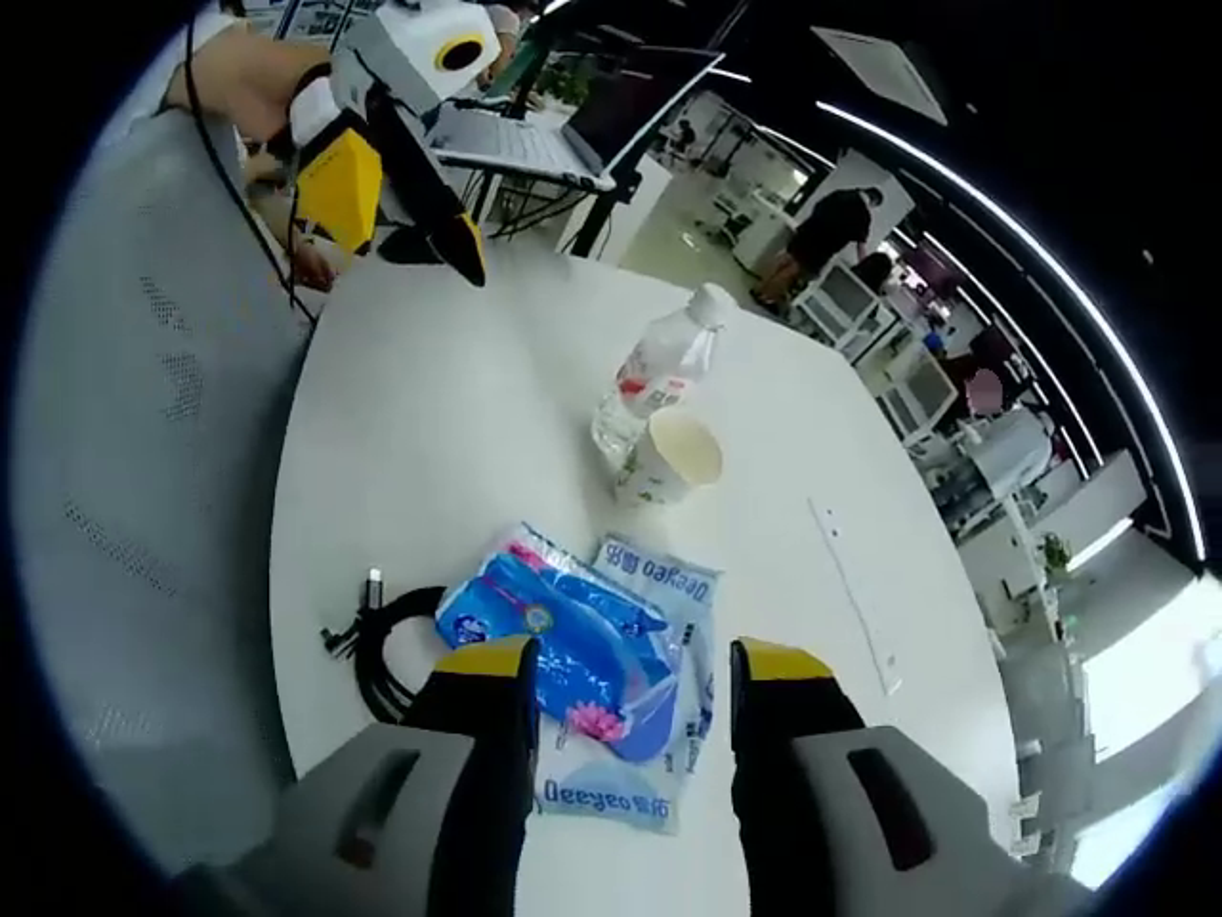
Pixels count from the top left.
### In image coordinates, must the laptop move up or down to reach the bottle?
1) up
2) down
2

### Choose up or down. In the frame, which way is the laptop from the paper cup?
1) up
2) down
1

### if the fingers only open to 0.03 m, is the paper cup too wide for them?
1) Yes
2) No
1

### Quick one: is the paper cup closer to the lens than the laptop, or farther?
1) closer
2) farther
1

### Does the bottle lie closer to the camera than the laptop, or farther from it?
1) closer
2) farther
1

